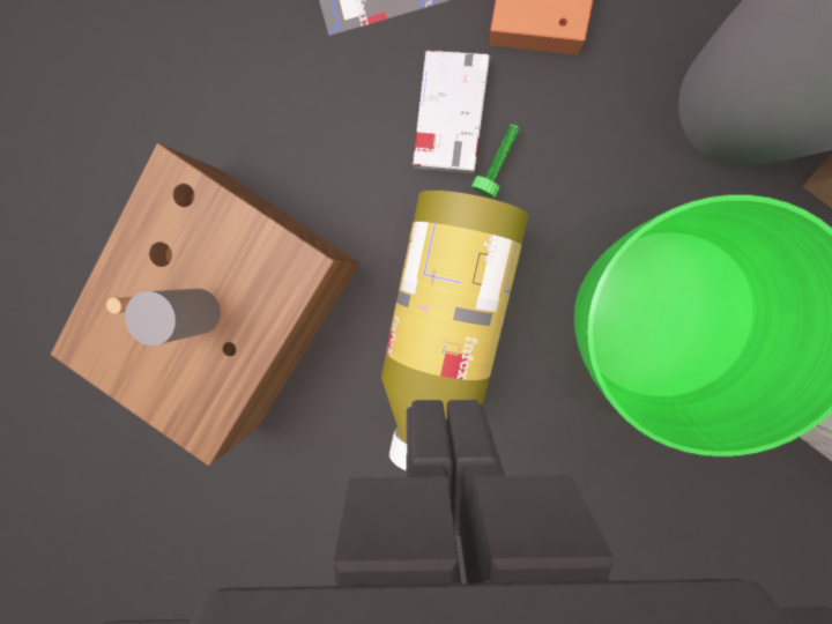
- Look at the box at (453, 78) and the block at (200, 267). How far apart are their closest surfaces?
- 2.5 inches
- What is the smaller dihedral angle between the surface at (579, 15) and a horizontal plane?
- 0°
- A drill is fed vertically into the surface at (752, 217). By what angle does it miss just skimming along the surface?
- 7°
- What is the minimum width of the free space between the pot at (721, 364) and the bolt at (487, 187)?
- 2.5 inches
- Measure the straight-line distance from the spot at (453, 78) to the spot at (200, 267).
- 6.6 inches
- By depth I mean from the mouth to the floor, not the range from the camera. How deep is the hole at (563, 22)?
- 0.2 inches
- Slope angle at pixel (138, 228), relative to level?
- 0°
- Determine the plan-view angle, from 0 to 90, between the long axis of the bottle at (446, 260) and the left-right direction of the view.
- 78°
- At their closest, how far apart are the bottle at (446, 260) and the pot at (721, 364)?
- 1.3 inches
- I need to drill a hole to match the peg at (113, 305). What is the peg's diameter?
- 0.3 inches
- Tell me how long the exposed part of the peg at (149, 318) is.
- 1.3 inches
